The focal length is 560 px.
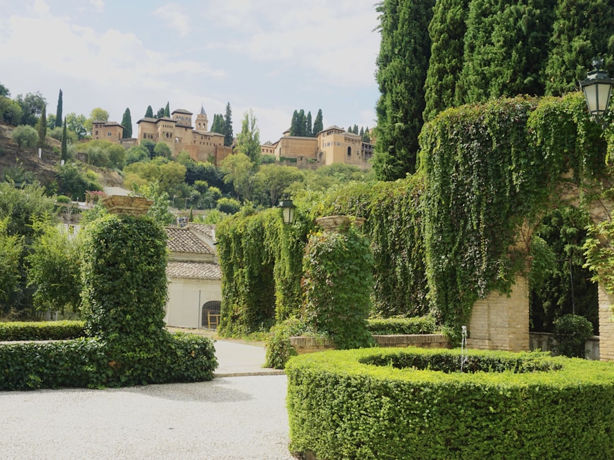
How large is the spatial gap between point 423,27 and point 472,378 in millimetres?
21367

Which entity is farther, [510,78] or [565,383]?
[510,78]

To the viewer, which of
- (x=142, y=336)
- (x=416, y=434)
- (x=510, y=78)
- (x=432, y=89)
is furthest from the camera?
(x=432, y=89)

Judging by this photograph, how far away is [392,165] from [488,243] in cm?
1163

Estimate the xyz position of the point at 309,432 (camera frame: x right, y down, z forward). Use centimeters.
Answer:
(2, 174, 477)

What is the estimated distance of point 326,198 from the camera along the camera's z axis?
638 inches

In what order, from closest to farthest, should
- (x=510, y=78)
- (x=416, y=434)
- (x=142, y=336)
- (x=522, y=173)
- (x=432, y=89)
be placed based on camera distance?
(x=416, y=434), (x=142, y=336), (x=522, y=173), (x=510, y=78), (x=432, y=89)

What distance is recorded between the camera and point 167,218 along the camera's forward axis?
4563cm

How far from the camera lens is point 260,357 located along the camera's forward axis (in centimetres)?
1385

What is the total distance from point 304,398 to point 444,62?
1827 cm

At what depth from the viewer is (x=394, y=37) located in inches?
925

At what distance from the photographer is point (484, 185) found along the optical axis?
37.3ft

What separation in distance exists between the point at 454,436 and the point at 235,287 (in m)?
17.8

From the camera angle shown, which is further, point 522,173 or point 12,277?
point 12,277

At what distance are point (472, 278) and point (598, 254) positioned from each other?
8.07ft

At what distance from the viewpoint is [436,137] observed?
12284 mm

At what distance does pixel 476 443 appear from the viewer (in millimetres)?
4013

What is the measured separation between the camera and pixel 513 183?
10883 mm

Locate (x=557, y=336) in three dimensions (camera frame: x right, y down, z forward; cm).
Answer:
(618, 265, 1366)

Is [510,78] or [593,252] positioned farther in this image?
[510,78]

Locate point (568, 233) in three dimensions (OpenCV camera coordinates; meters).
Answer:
(7.09, 0.09, 14.99)

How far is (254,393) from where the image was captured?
831 cm

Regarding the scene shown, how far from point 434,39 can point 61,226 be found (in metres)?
17.7
